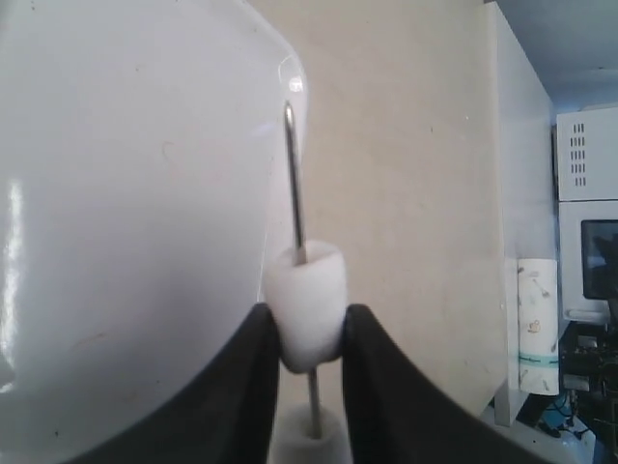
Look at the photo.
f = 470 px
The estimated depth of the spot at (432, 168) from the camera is 58.2 cm.
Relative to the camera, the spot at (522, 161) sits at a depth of 108.4 cm.
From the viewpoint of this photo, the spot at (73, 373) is 18.8 cm away.
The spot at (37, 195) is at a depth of 18.1 cm.
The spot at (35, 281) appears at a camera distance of 17.8 cm.
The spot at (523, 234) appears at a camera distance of 103.7 cm.
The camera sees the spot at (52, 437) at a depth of 18.0 cm.
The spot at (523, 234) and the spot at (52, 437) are 102.7 cm apart.
